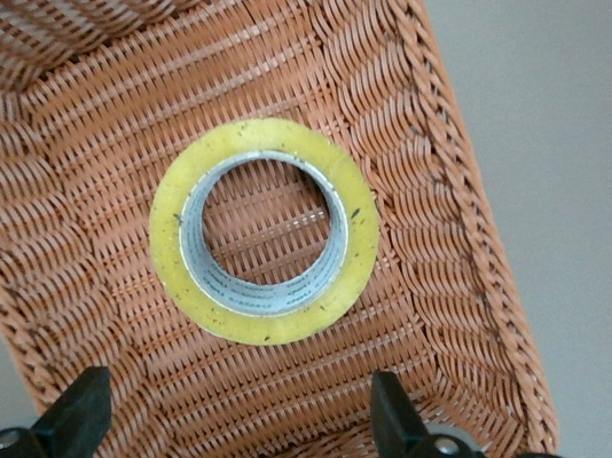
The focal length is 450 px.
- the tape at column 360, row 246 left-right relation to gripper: right
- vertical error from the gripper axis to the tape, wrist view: 4.8 cm up
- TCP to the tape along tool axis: 5.8 cm
